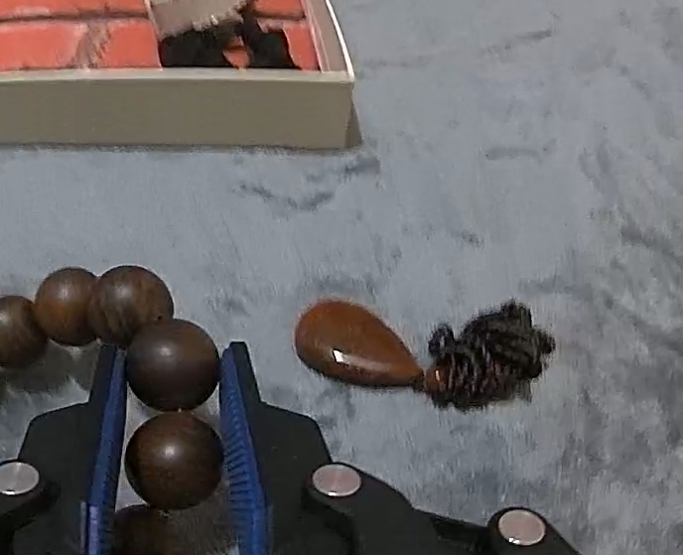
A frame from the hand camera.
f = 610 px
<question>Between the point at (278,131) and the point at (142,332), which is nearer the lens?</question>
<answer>The point at (142,332)</answer>
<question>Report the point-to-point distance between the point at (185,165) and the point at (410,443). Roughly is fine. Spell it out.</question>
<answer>One hundred thirty-four millimetres</answer>
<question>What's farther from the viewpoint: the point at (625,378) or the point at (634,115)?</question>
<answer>The point at (634,115)</answer>
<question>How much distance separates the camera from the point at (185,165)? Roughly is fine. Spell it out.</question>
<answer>Two hundred twenty-six millimetres</answer>
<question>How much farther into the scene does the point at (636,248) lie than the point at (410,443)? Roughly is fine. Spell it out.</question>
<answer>Fifty-seven millimetres</answer>
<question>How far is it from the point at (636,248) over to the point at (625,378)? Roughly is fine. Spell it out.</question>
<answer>Fifty-nine millimetres</answer>
